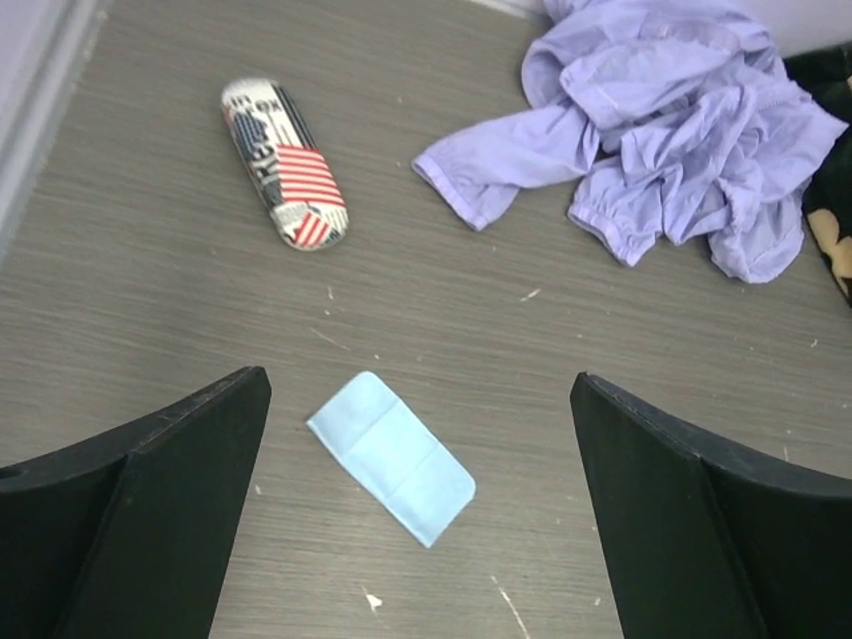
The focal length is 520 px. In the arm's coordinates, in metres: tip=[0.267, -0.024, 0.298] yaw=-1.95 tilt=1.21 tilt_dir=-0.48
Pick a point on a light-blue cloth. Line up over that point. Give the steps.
Light-blue cloth: pixel (365, 425)
Going straight down, the gripper lands at: (332, 448)
Offset right in the image ≈ 0.026 m
Offset up in the image ≈ 0.019 m
Image right, in the arm's axes = (cos(yaw), sin(yaw)) = (cos(-1.95), sin(-1.95)) = (-0.370, -0.929)
Image up, in the arm's axes = (-sin(yaw), cos(yaw)) = (0.929, -0.370)
Move = offset right · image right + offset up · image up = 0.026 · (-0.370, -0.929) + 0.019 · (0.929, -0.370) = (0.008, -0.031) m
Goal = tip + move = (0.267, -0.024) + (0.008, -0.031) = (0.275, -0.055) m
Distance to move = √(0.008² + (-0.031)²) = 0.032 m
Lined up already (within 0.02 m)? 0.032 ≥ 0.02, so no
